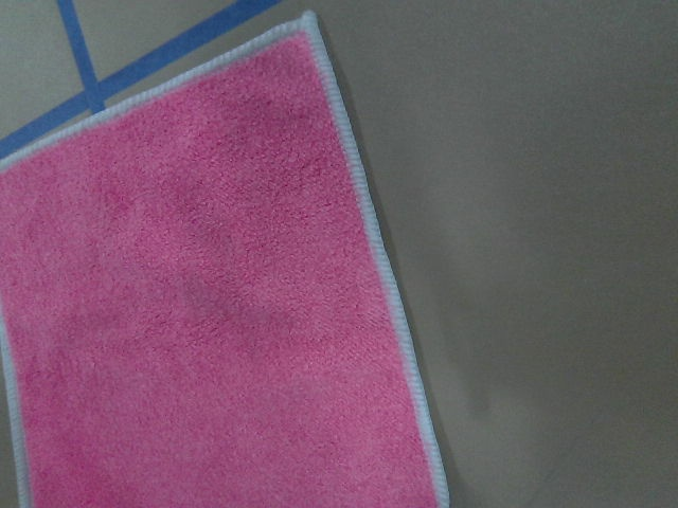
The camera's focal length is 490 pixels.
What distance separates pixel <316, 174> from the camera in mm? Say it as you would aloud. Two hundred twelve millimetres
What distance separates pixel <291, 112> from the camera in mm? Say it as you would aloud. Two hundred thirteen millimetres
What distance separates pixel <343, 364> from the camera in mm? Say it as you would aloud. Two hundred eighteen millimetres
What distance separates pixel <245, 428> from the camera in mm? Say it as you would aloud. Two hundred forty-two millimetres
